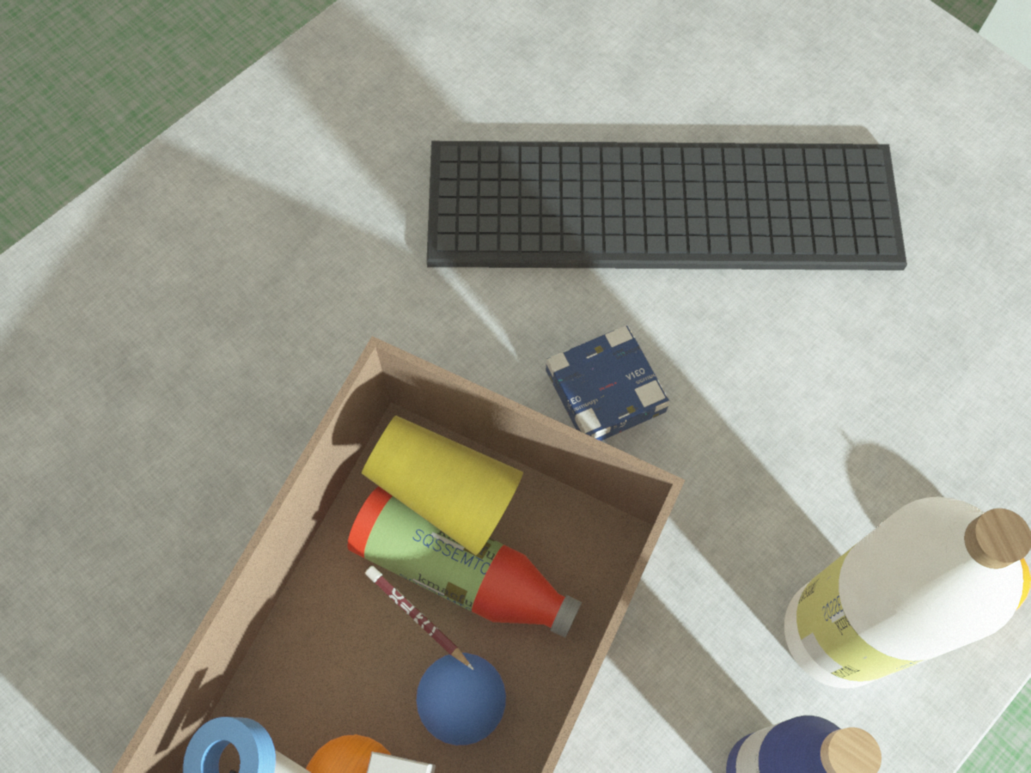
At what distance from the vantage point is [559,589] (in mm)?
876

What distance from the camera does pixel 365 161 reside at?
1.031 metres

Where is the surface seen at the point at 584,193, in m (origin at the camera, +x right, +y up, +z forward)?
(0.064, 0.178, 0.999)

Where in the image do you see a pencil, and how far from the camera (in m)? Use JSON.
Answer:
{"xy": [416, 615], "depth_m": 0.806}

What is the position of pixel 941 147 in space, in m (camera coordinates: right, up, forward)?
(0.409, 0.230, 1.041)

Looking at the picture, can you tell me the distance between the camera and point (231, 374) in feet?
3.109

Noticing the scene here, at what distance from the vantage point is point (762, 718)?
84.2 centimetres

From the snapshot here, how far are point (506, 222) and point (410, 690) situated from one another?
16.49 inches

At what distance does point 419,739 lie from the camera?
0.832 metres

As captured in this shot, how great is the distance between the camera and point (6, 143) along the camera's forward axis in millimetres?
1774

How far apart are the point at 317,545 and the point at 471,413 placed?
170 millimetres

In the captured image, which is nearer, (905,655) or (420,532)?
(905,655)

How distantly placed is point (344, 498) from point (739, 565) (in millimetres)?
330

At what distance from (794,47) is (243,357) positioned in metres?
0.619

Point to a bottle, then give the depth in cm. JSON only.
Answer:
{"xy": [457, 569], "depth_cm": 82.5}

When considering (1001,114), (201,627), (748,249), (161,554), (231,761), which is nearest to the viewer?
(201,627)

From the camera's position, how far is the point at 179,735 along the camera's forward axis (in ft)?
2.586

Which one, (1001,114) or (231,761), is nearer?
(231,761)

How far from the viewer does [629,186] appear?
1.002m
